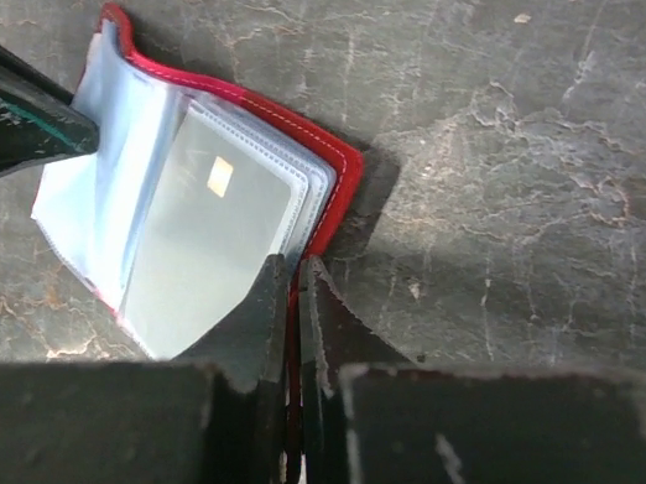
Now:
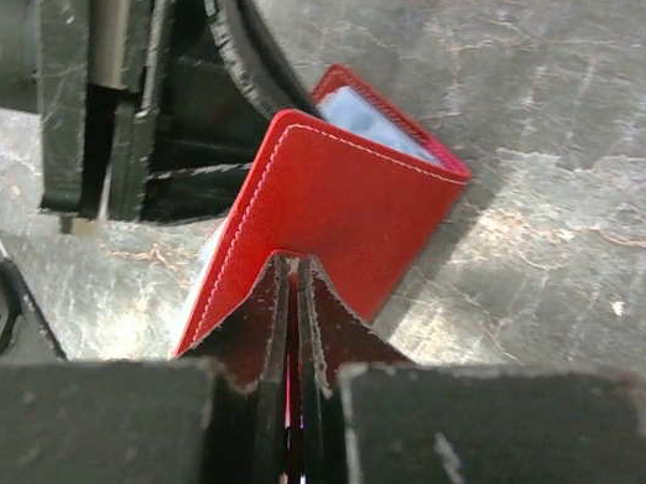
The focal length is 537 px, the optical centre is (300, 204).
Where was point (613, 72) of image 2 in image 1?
[371, 44]
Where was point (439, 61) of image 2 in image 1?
[219, 58]
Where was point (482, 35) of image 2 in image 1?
[251, 24]
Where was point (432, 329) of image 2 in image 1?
hidden
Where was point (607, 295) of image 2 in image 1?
[403, 279]
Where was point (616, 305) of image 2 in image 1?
[413, 287]
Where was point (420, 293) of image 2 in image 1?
hidden
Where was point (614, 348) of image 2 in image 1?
[418, 332]
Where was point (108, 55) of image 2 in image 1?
out of view
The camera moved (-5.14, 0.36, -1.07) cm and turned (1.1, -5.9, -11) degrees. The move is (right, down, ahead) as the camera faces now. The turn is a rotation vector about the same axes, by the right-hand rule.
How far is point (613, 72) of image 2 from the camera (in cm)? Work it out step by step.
Same point in image 1: (371, 44)
Lens distortion: small
Without the rotation = (371, 44) rotated by (-1.1, 5.9, 11) degrees = (456, 74)
Disparity in x = 456 - 613 = -157 px
Pixels from centre = 456 - 300 = 156 px
Depth = (focal length × move right - pixels from centre × move ahead) / disparity = (537 × (-5.14) - 156 × (-1.07)) / (-157) = (-2760.18 - (-166.92)) / (-157) = -2593.26 / (-157) = 16.5 cm
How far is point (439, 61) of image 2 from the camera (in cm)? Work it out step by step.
Same point in image 1: (219, 58)
Lens distortion: small
Without the rotation = (219, 58) rotated by (-1.1, 5.9, 11) degrees = (303, 63)
Disparity in x = 303 - 439 = -136 px
Pixels from centre = 303 - 300 = 3 px
Depth = (focal length × move right - pixels from centre × move ahead) / disparity = (537 × (-5.14) - 3 × (-1.07)) / (-136) = (-2760.18 - (-3.21)) / (-136) = -2756.97 / (-136) = 20.3 cm
